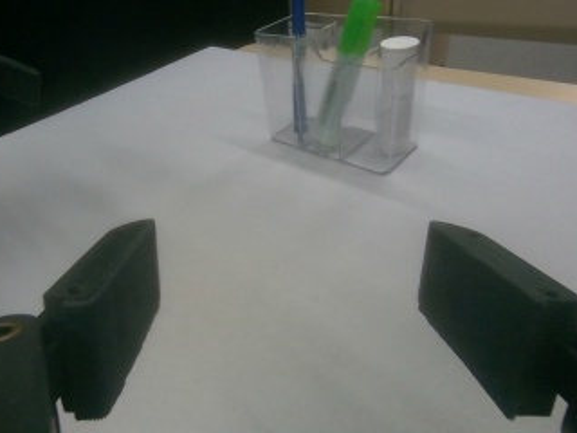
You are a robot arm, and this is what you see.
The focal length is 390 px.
* **3D distance between point (x=482, y=284) and point (x=273, y=83):** 29.7 centimeters
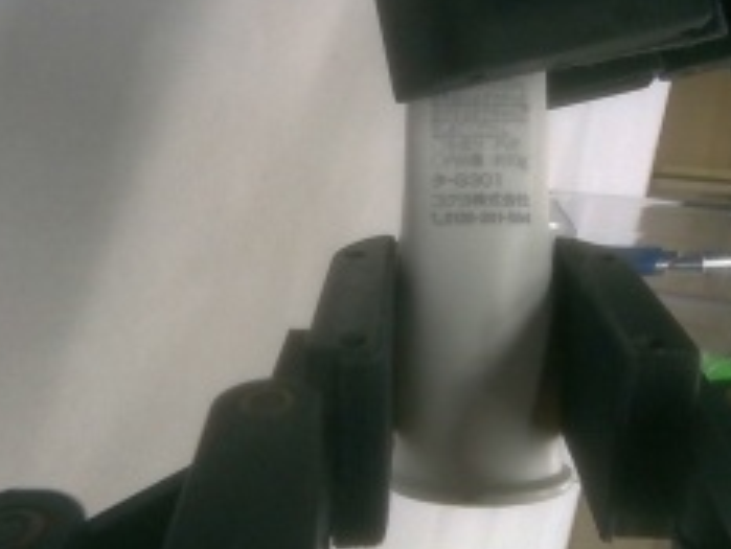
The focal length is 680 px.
* **3D distance between point (x=42, y=142) and point (x=594, y=114):** 31.4 centimeters
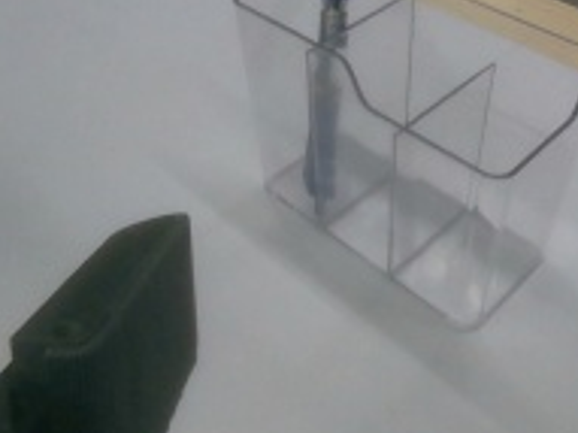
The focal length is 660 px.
* **3D distance between point (x=531, y=343) and point (x=65, y=1):** 37.9 centimeters
